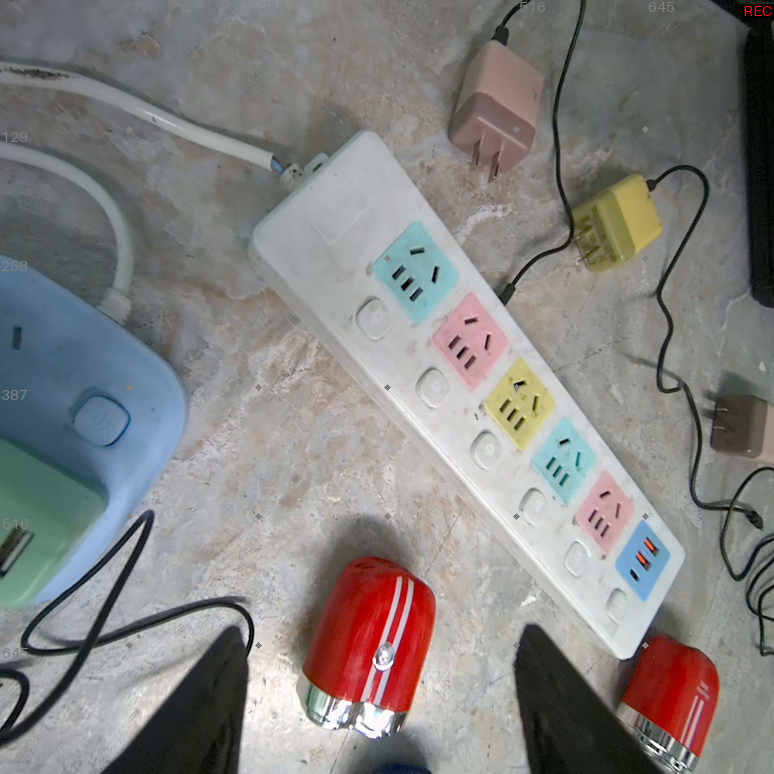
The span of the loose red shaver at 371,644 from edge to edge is 5.5 centimetres.
